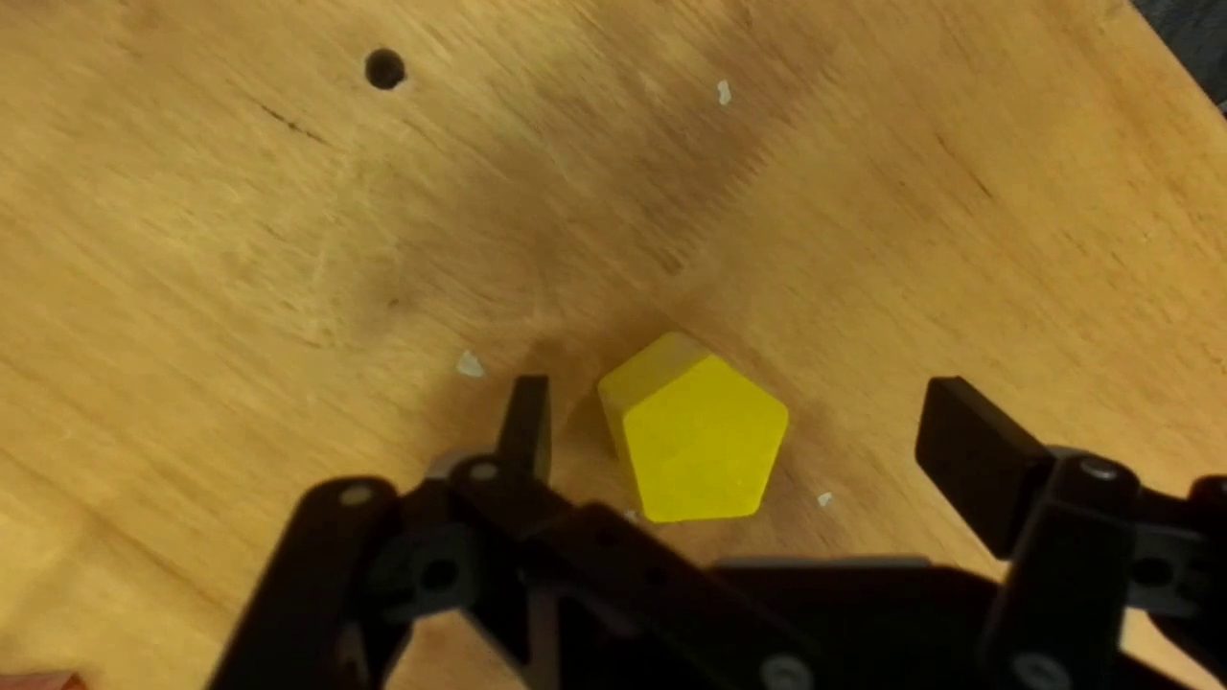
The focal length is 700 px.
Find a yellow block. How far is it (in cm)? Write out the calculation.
Location: (696, 420)
Endpoints: (623, 460), (771, 397)
Apparent size = sqrt((771 - 623)^2 + (460 - 397)^2) = 161 px
Physical size ≈ 3.5 cm
Distance from the camera = focal length * physical size / apparent size = 700 * 3.5 / 161 = 15.2 cm
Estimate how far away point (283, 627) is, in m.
0.081
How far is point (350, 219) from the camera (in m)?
0.176
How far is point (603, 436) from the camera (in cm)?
19.2
